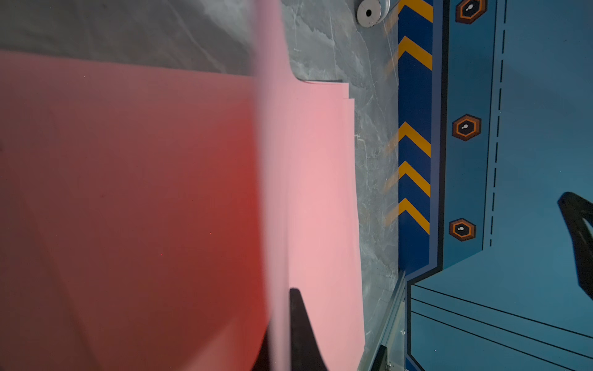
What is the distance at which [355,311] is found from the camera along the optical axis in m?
0.252

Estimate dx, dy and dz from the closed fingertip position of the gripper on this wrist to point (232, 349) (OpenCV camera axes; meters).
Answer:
(-0.030, 0.030, 0.012)

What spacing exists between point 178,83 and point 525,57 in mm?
532

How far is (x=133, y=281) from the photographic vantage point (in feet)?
0.238

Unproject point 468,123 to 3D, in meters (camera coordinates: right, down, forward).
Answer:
(0.346, -0.106, 0.401)

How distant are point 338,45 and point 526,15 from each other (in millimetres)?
392

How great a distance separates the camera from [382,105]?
31.4cm

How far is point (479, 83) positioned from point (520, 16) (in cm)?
9.8

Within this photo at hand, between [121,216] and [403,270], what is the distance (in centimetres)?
59.9

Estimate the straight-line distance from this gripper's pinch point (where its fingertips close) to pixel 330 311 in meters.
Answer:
0.125

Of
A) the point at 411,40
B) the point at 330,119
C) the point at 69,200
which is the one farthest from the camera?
the point at 411,40

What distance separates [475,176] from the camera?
16.13 inches

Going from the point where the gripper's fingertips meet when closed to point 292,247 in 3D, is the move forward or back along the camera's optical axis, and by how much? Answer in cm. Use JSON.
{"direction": "forward", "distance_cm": 5.0}

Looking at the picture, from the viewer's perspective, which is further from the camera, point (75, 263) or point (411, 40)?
point (411, 40)

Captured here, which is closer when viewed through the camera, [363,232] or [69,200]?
[69,200]

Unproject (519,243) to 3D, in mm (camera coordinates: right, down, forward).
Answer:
(429, 107, 388)

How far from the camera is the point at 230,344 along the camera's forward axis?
0.348 ft

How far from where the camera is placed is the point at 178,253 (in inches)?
3.32

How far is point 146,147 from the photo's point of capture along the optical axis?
75mm

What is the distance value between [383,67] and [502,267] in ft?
1.416

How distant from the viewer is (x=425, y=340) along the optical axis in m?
0.528

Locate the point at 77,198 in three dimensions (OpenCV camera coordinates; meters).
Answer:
(-0.063, 0.005, 0.061)

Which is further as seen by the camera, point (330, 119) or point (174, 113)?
point (330, 119)

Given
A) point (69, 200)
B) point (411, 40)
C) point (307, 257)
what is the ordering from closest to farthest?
1. point (69, 200)
2. point (307, 257)
3. point (411, 40)

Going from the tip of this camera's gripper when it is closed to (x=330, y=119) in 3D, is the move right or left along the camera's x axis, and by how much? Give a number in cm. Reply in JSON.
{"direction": "right", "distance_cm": 3.5}

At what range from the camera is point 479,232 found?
0.421 meters

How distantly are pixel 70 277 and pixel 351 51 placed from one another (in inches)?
9.99
